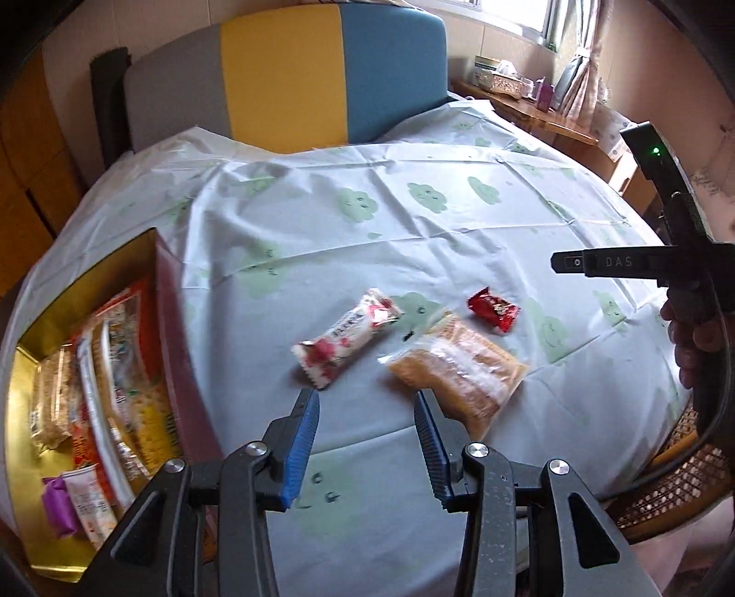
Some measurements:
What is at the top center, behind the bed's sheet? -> A gray, yellow and blue headboard
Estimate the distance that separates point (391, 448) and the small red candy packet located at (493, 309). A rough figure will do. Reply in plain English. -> Around 135 millimeters, point to point.
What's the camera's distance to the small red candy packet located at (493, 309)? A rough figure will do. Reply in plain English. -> The depth is 213 millimeters.
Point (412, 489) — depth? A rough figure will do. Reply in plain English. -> Point (412, 489) sits about 148 millimeters away.
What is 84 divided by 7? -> 12
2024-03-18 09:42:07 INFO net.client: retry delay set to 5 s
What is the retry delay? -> The retry delay is 5 s.
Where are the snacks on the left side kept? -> They are in an open box with a gold-colored interior, resting on the bed.
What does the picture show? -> A gripper's jaws point toward three wrapped snacks on a bed with a pale, green-patterned cover, with an open box of more snacks on the left and a hand holding another black device on the right.
